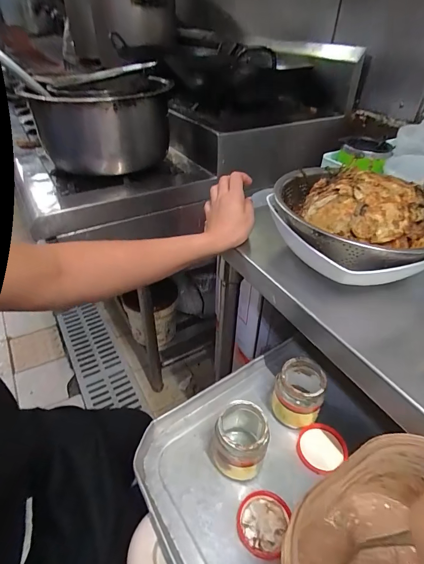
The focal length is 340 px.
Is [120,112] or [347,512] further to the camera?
[120,112]

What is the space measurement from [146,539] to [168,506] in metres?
0.040

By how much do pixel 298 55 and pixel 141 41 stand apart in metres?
0.718

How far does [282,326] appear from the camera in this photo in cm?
82.9

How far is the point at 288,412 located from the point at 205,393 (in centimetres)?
12.7

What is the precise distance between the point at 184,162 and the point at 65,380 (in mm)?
947

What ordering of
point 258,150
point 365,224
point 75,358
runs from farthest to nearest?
point 75,358 > point 258,150 > point 365,224

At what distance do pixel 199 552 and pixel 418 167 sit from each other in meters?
0.692

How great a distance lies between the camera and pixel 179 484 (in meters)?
0.429

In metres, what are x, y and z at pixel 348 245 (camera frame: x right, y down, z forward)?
(0.153, -0.041, 0.378)

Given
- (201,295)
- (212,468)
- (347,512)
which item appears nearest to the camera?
(347,512)

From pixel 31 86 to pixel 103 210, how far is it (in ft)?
1.068

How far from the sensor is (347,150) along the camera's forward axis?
0.589m

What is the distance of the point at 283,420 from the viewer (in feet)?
1.559

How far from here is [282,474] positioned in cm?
44.8

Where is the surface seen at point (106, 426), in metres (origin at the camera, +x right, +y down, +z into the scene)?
(-0.197, 0.270, 0.629)

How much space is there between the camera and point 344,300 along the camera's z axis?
44.2 cm

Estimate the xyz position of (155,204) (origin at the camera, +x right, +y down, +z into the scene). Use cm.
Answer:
(-13.6, -18.7, 81.1)

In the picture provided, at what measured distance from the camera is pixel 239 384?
0.531m

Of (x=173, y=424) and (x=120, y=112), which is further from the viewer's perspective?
(x=120, y=112)

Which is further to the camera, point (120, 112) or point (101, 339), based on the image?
point (101, 339)

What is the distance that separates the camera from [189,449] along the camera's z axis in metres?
0.463

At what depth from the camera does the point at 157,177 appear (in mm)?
831
